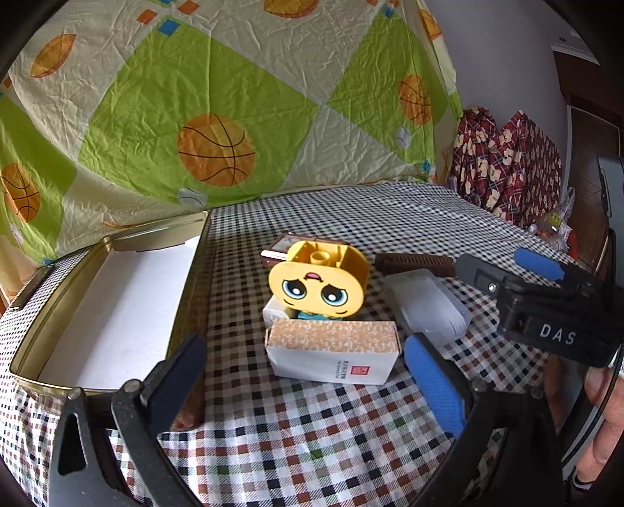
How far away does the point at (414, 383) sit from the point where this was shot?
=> 140 millimetres.
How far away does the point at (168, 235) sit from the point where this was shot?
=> 323 millimetres.
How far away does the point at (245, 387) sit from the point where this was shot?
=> 145 millimetres.
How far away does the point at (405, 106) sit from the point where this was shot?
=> 506 millimetres.
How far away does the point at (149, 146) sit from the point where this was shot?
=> 345 millimetres.
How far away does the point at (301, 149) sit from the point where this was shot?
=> 478 millimetres.
